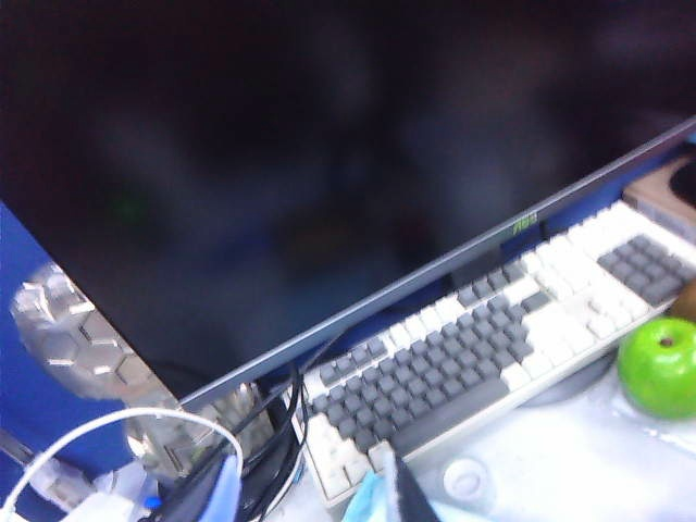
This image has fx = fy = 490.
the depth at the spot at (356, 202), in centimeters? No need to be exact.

33 centimeters.

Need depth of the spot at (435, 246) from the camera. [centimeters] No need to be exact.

38 centimeters.

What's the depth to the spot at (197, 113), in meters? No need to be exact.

0.26 meters.

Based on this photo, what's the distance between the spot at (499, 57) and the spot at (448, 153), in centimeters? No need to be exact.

7 centimeters.

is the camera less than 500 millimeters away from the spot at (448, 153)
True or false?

True.

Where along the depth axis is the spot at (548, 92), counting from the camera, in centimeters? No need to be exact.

35 centimeters.

